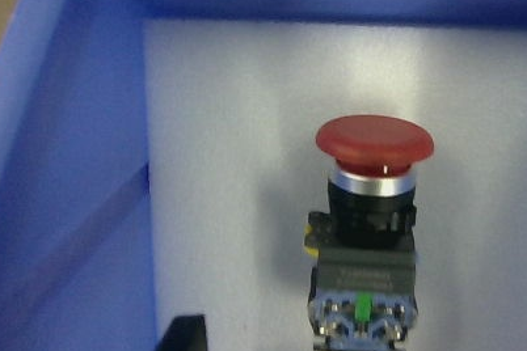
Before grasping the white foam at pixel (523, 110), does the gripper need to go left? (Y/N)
N
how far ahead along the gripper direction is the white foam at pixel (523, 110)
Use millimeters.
67 mm
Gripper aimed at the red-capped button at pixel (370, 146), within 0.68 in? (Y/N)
N
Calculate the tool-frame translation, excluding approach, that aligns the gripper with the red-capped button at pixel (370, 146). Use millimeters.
left 4 mm and up 42 mm
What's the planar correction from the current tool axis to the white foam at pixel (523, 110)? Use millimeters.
right 53 mm and up 49 mm
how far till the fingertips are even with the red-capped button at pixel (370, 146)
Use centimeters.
3.5 cm
